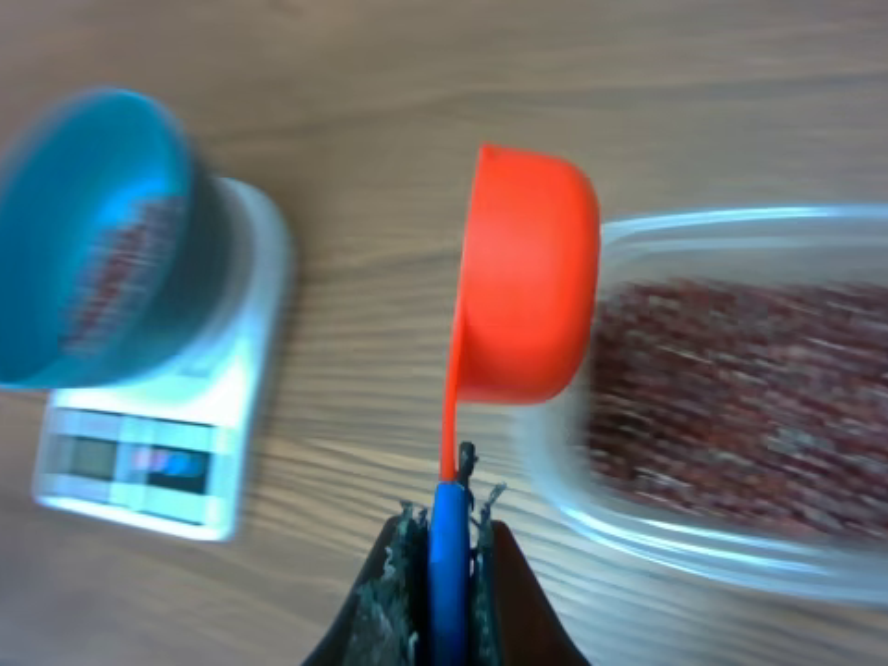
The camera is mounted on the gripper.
left or right of the gripper, the blue bowl at [104, 163]?
A. right B. left
Answer: B.
how much distance between gripper fingers and the scale at [141, 461]
A. 245.3 centimeters B. 125.7 centimeters C. 33.0 centimeters D. 64.5 centimeters
Answer: C.
Project the fingertip-to-blue bowl at [104, 163] vector onto the approach axis: how long is it?
A. 94.5 centimeters B. 30.7 centimeters C. 53.8 centimeters
Answer: B.
left or right for the orange scoop at [531, 234]
A. left B. right
Answer: B.
